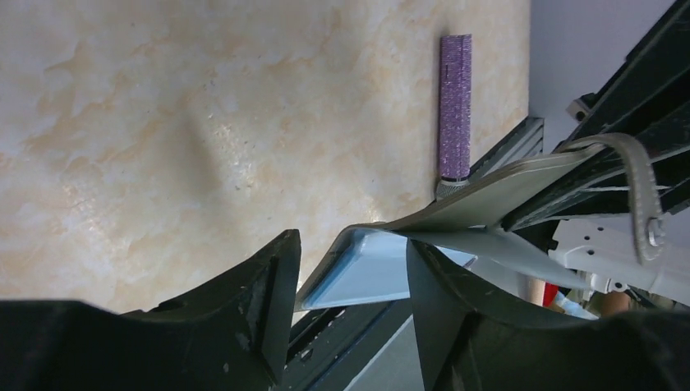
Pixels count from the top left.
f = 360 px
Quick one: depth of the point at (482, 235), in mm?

Roughly 163mm

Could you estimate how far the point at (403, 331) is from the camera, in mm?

Roughly 552mm

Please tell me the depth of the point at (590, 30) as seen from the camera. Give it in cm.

Roughly 60.1cm

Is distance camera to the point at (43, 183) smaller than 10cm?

No

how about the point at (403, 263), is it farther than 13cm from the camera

Yes

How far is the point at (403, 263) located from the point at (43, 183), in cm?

Roughly 22.5cm

